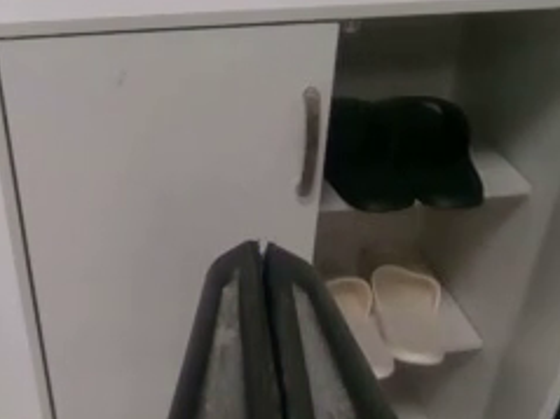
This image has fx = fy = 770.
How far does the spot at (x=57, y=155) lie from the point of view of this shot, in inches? 23.4 inches.
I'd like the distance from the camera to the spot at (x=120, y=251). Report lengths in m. 0.659 meters.
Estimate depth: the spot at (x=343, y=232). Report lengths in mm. 1092 millimeters.
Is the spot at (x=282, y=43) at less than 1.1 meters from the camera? Yes.
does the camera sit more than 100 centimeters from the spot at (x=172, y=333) No.
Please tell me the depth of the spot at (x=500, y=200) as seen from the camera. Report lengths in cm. 90.8 centimeters.
